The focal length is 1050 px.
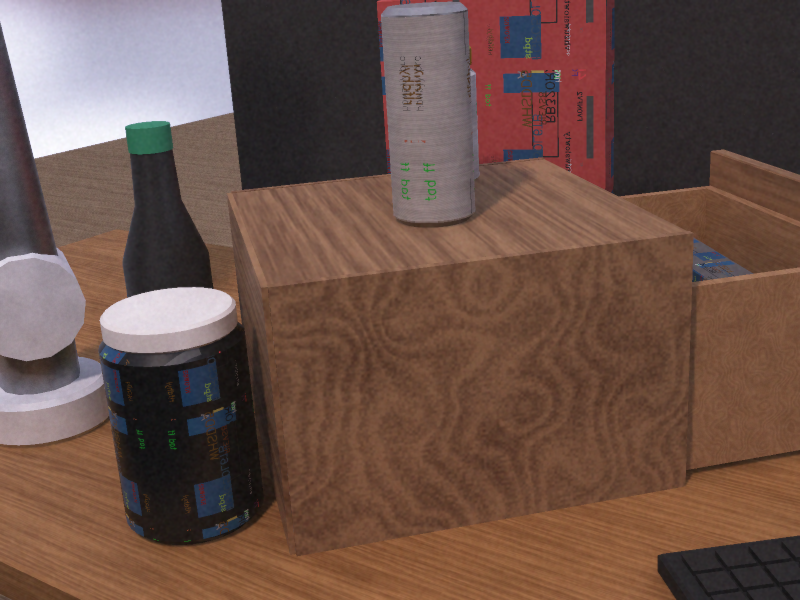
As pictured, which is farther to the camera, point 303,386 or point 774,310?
point 774,310

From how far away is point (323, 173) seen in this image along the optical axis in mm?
1475

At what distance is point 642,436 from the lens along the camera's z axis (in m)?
0.645

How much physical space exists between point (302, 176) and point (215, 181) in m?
3.404

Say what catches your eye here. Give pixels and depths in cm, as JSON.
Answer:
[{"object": "can", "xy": [429, 112], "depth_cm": 63.0}]

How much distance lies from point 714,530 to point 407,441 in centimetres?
18.8

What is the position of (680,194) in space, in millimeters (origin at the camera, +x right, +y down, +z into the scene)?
(230, -87, 858)

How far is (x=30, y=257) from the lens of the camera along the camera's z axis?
741 mm

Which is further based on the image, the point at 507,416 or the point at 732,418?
the point at 732,418

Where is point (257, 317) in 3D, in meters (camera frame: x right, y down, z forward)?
(-0.085, 0.010, 0.625)

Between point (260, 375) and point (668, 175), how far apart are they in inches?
26.26

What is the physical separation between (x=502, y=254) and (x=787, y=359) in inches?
8.30

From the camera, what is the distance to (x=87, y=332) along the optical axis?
1.006 metres

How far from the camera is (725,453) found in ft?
2.219

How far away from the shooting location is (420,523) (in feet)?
2.059

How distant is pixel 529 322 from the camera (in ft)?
1.979

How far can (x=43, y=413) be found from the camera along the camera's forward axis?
0.765 m

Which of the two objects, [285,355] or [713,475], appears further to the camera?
[713,475]
